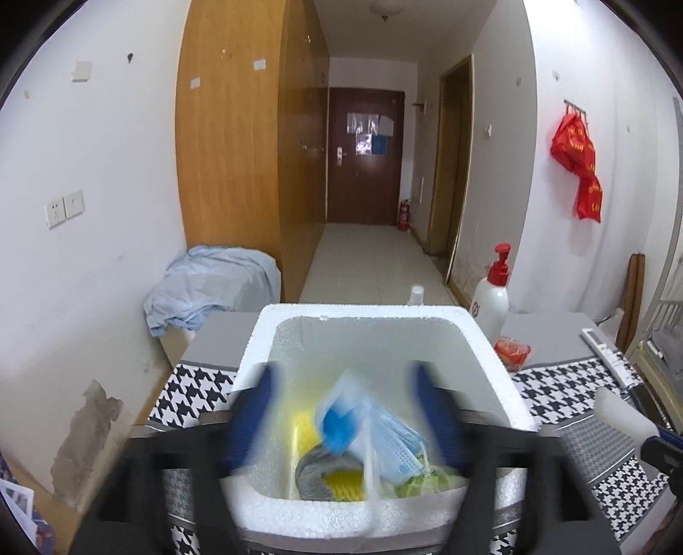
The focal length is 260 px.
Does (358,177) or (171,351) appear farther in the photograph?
(358,177)

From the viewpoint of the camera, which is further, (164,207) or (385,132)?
(385,132)

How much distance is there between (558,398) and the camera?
0.29 meters

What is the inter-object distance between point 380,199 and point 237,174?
2770 millimetres

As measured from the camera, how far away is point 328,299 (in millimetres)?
1971

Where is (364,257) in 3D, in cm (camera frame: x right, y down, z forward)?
(21.5, -40.4, 267.9)

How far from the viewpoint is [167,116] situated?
86.5cm

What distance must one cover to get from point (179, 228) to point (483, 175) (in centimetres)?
193.0

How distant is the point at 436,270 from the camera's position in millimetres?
2463

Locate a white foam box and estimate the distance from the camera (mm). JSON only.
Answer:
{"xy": [490, 354], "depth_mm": 166}

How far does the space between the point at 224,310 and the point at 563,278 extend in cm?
187.3

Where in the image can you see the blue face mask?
(376, 422)

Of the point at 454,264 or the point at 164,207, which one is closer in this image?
the point at 164,207

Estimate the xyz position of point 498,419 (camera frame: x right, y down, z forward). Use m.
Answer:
(0.093, 0.074, 0.126)

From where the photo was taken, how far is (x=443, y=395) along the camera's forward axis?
0.08 meters

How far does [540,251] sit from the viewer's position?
3.775 ft

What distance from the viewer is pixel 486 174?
4.670 feet

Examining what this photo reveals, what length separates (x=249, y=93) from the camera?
0.91m

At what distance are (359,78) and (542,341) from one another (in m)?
3.81
